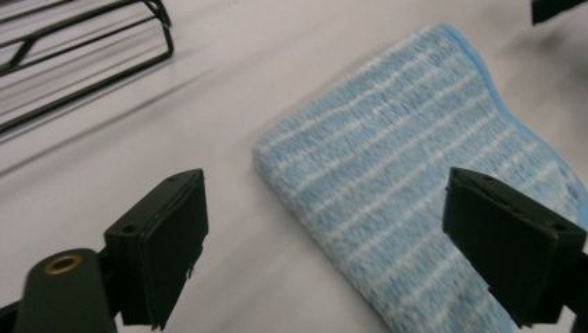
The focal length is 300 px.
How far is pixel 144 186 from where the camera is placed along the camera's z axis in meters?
0.16

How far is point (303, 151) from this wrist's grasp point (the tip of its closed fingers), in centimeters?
5.1

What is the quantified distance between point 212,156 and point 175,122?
1.28 inches

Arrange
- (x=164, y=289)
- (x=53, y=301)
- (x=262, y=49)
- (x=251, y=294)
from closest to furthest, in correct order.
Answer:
1. (x=53, y=301)
2. (x=164, y=289)
3. (x=251, y=294)
4. (x=262, y=49)

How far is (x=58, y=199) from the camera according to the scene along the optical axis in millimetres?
151

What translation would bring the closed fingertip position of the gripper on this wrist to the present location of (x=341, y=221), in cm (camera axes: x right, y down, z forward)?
(1.4, 2.1, 3.9)

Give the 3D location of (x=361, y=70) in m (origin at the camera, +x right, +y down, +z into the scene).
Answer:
(0.041, -0.058, 0.181)

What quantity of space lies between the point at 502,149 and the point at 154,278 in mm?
203

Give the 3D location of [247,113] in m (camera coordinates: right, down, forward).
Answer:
(-0.028, -0.033, 0.188)

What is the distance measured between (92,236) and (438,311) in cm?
16.8

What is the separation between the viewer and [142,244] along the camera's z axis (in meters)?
0.06

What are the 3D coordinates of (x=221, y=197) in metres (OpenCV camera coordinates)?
(-0.038, 0.017, 0.161)

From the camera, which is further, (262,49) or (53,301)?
(262,49)

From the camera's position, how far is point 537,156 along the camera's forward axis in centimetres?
18.9

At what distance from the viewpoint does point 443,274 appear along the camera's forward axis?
0.14 meters

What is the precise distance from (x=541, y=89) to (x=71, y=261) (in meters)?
0.30

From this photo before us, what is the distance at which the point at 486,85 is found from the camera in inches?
7.26

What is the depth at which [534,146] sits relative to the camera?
0.618 feet

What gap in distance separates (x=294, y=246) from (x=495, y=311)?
9.7 centimetres

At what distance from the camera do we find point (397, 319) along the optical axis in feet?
0.44

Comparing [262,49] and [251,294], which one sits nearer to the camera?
[251,294]

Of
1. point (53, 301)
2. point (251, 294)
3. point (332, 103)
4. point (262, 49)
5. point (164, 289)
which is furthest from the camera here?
point (262, 49)

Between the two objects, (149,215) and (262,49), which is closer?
(149,215)

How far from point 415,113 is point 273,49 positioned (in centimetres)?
10.9

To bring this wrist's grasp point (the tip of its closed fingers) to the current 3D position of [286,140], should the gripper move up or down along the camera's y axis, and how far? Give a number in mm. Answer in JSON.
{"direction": "up", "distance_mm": 20}

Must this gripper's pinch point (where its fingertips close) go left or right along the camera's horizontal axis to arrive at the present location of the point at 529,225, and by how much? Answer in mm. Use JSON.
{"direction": "right", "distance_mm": 42}

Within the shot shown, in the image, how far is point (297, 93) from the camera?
0.655 ft
